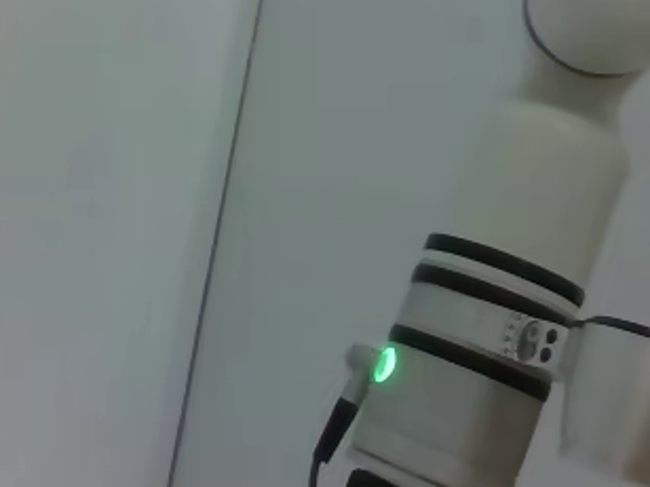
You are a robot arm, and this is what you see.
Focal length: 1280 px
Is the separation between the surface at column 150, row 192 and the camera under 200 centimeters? Yes
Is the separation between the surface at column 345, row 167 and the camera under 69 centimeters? No
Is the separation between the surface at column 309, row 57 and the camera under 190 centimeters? Yes
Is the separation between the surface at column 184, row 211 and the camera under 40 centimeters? No
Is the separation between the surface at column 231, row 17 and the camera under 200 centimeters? Yes
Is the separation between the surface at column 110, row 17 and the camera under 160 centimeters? Yes
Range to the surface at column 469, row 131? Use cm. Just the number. 90.5
